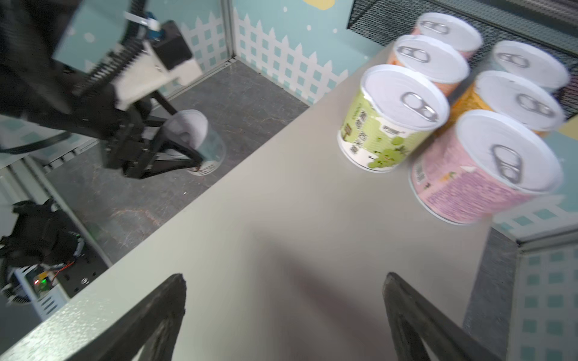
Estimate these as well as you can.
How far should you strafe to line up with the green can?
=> 8.3 centimeters right
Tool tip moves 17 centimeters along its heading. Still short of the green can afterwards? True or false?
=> false
